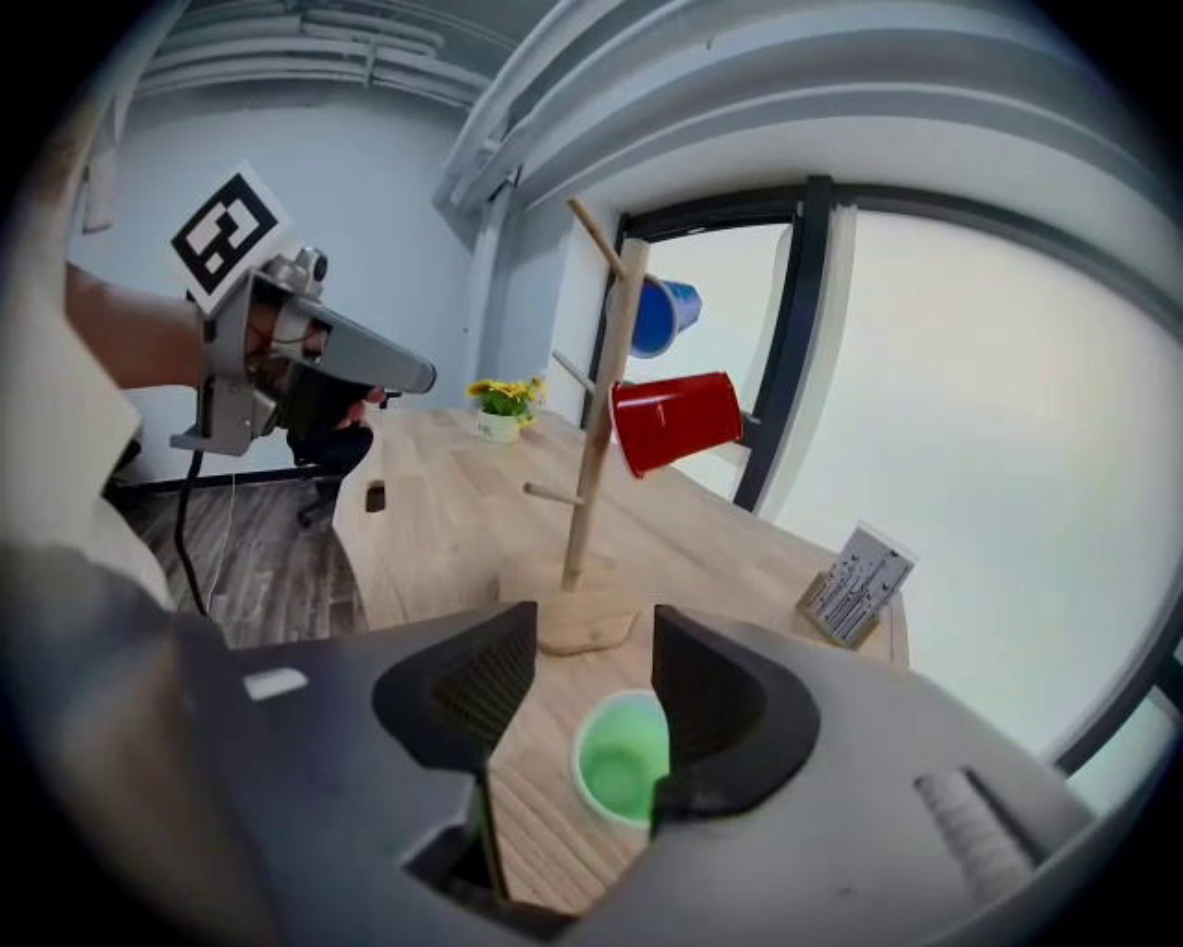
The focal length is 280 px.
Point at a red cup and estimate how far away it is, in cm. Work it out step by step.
Position in the image: (671, 418)
Edge pixels: (618, 433), (734, 395)
Size in the image = √((734 − 618)² + (433 − 395)²) = 122 px
Physical size ≈ 7.7 cm
Depth = focal length × physical size ÷ size in the image = 280 × 7.7 ÷ 122 = 17.7 cm
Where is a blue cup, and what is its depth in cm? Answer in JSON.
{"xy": [671, 307], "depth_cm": 19.6}
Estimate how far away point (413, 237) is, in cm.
132.7
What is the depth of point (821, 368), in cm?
69.2
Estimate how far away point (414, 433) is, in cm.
68.3
